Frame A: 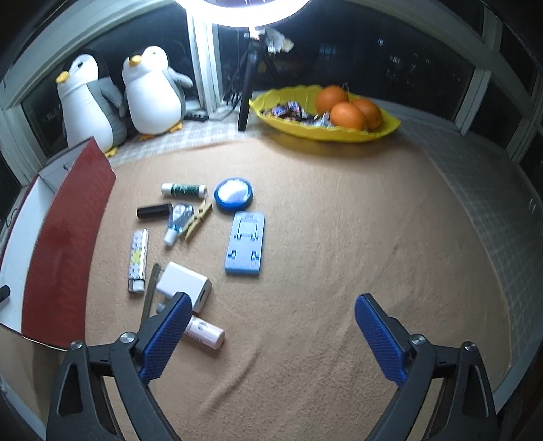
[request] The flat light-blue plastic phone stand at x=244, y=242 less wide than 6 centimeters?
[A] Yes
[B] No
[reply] [A]
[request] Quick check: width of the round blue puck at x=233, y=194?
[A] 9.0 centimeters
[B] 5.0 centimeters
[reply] [B]
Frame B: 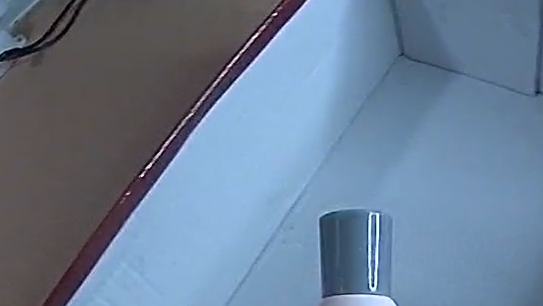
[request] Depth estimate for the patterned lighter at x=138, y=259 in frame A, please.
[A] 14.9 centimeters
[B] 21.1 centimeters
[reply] [B]
